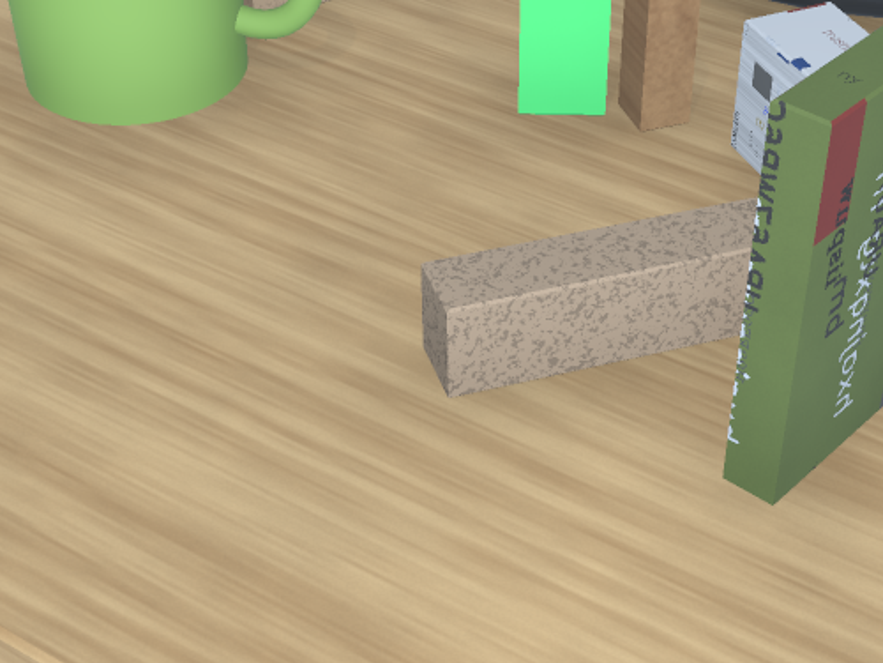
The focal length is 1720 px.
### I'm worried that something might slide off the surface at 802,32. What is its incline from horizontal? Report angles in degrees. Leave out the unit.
0

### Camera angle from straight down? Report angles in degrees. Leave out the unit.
52

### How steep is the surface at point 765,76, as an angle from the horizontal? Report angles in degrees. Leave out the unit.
90

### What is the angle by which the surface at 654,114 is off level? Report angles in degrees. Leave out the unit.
90

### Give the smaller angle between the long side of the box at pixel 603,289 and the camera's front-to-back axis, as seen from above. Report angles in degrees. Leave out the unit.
73

